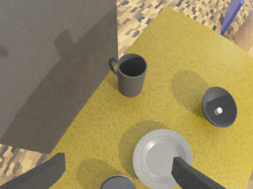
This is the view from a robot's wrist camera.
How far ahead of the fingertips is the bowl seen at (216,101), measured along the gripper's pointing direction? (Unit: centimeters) 28.4 cm
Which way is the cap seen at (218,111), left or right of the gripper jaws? right
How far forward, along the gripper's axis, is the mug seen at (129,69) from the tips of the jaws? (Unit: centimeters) 28.7 cm
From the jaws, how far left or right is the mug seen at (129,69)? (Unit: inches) 1.0 in to the right
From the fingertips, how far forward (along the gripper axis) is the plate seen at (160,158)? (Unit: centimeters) 22.1 cm
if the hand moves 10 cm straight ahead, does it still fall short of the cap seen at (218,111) yes
